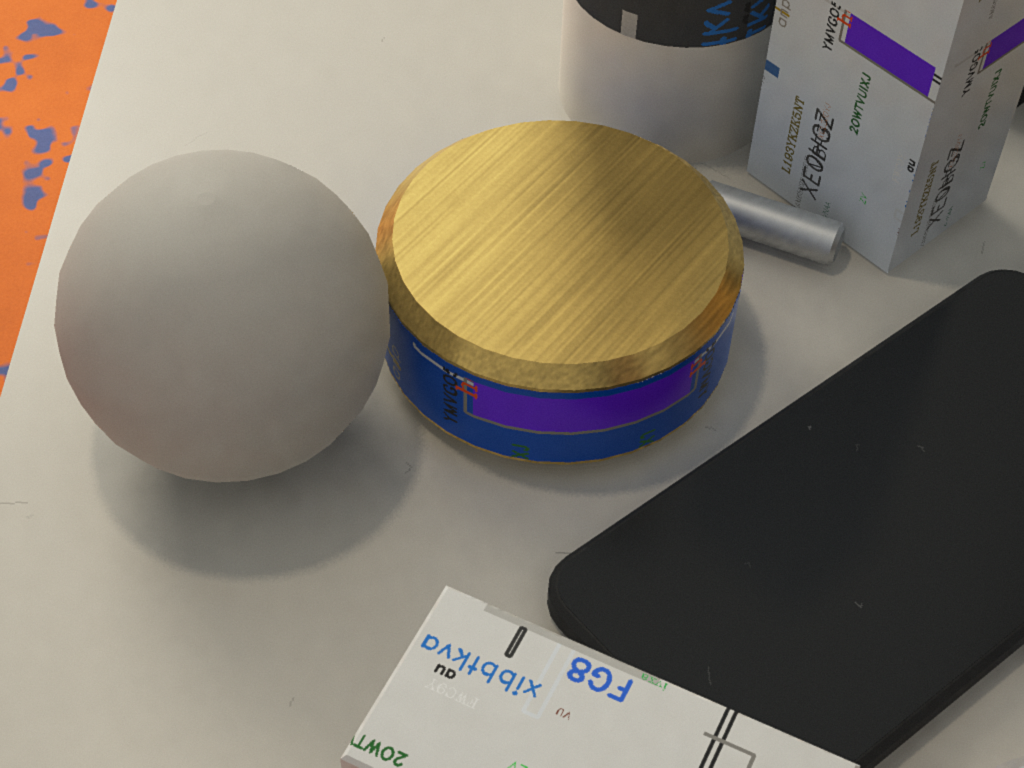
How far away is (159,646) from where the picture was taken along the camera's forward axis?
0.364m

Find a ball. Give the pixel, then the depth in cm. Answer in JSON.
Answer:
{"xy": [222, 316], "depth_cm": 33.9}

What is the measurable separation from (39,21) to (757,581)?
0.878ft

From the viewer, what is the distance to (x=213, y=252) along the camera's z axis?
1.117 feet

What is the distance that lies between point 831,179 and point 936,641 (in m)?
0.128

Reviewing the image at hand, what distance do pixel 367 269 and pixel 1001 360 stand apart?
155 millimetres

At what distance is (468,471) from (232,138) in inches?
5.01

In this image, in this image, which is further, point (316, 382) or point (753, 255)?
point (753, 255)

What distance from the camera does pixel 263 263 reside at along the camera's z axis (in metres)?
0.342

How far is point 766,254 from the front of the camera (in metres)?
0.439

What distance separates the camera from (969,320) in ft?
1.363

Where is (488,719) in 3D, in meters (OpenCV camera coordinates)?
(-0.004, 0.057, 0.294)

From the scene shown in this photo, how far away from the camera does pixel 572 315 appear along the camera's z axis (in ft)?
1.240

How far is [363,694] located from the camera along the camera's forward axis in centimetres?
35.8

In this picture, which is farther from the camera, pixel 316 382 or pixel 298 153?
pixel 298 153

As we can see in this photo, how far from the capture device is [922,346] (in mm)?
410

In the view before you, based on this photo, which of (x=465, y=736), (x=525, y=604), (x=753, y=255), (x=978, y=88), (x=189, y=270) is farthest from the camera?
(x=753, y=255)

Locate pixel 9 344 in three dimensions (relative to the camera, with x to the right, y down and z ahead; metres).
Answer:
(-0.121, -0.010, 0.415)
